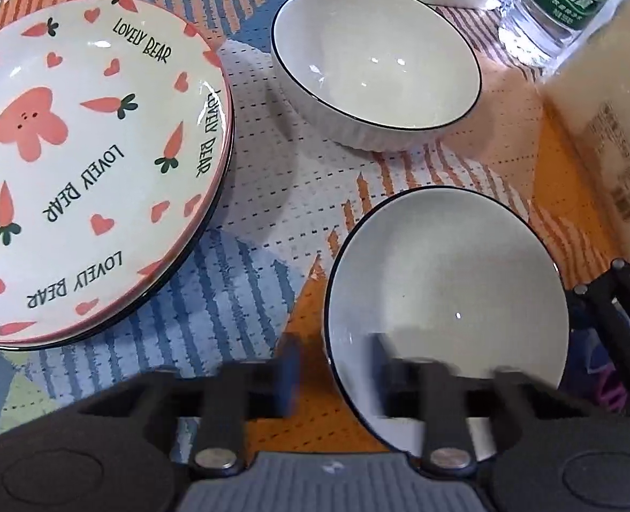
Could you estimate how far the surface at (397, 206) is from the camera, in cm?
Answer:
16.2 cm
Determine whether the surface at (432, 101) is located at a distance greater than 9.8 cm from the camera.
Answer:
yes
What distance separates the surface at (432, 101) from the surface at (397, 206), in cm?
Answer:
10.2 cm
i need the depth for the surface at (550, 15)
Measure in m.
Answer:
0.239 m
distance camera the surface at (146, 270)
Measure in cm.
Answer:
14.5 cm
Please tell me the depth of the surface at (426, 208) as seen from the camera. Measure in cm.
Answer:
16.7 cm
